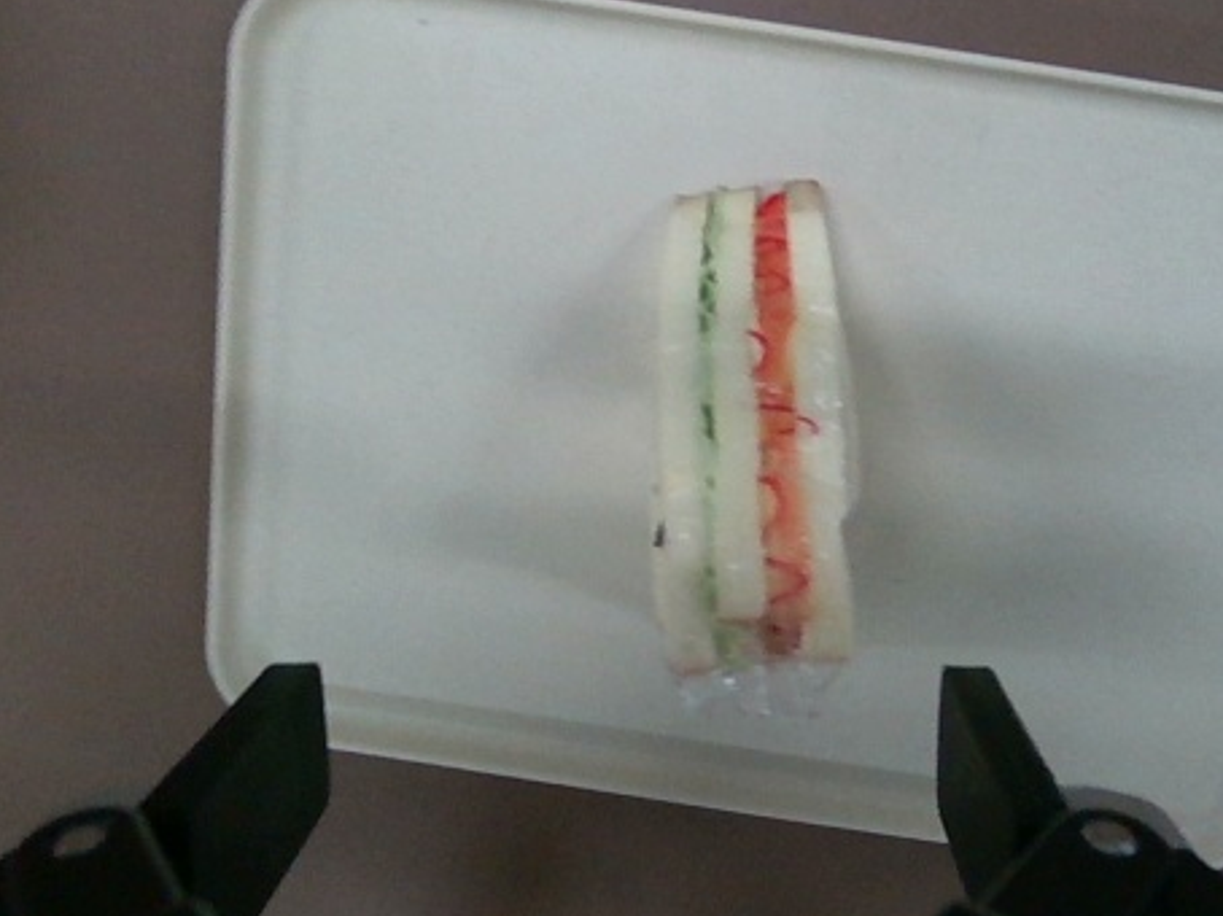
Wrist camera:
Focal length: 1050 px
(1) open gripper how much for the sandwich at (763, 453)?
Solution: ~2.0 in
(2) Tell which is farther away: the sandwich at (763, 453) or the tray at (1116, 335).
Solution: the tray
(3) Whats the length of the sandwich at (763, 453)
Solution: ~5.5 in
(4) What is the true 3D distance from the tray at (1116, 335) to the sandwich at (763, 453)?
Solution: ~5.4 in
